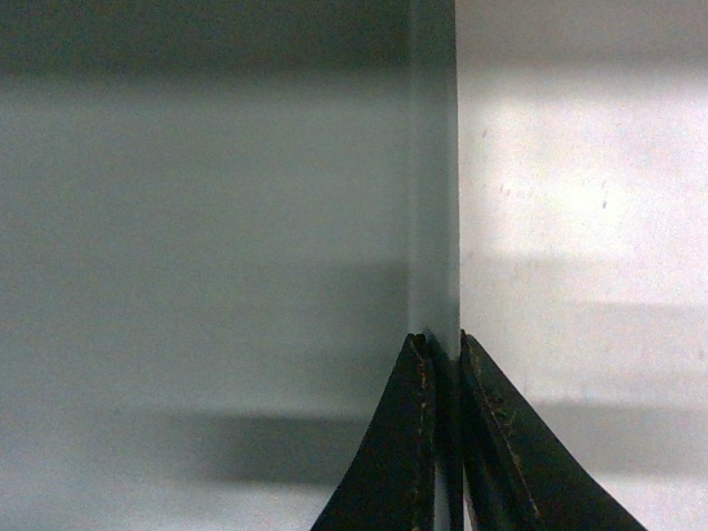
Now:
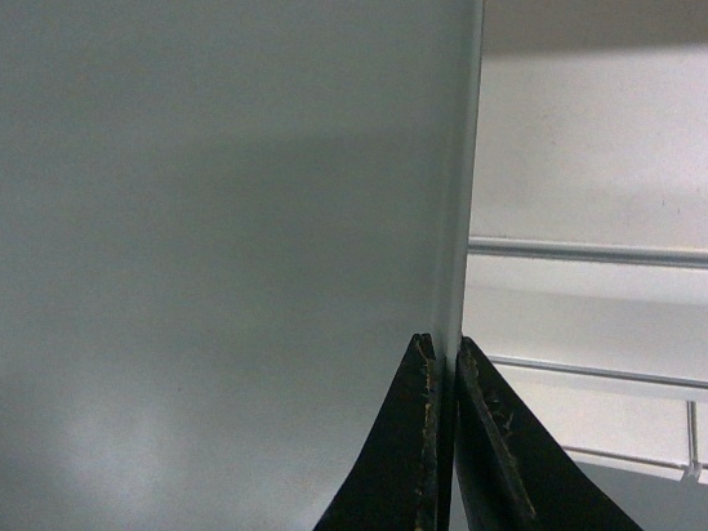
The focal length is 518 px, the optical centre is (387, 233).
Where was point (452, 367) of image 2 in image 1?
on the gripper
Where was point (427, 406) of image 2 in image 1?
on the gripper
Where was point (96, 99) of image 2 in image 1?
out of view
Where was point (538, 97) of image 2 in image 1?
[447, 207]
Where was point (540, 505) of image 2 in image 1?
on the gripper
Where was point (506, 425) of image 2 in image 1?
on the gripper
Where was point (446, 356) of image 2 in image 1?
on the gripper
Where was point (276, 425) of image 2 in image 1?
out of view
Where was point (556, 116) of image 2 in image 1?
[498, 279]
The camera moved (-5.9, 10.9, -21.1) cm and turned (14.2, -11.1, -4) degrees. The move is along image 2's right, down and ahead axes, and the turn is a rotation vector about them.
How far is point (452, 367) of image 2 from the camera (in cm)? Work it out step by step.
Same point in image 1: it moves with the camera, so can't triangulate
Depth by eye ≈ 9.1 cm
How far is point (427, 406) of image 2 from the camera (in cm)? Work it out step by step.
Same point in image 1: it moves with the camera, so can't triangulate
Depth by eye ≈ 7.7 cm
